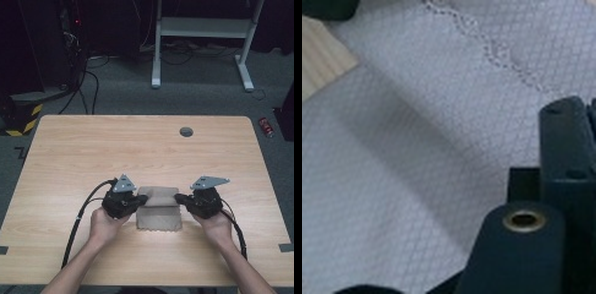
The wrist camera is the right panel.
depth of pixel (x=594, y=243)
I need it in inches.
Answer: 2.9 in
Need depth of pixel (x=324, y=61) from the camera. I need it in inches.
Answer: 8.5 in
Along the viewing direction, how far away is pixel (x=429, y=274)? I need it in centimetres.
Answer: 14.8 cm
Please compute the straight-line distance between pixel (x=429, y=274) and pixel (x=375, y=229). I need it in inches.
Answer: 1.1 in
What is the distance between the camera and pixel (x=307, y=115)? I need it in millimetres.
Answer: 198 mm
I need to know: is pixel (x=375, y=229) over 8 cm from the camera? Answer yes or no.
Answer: yes
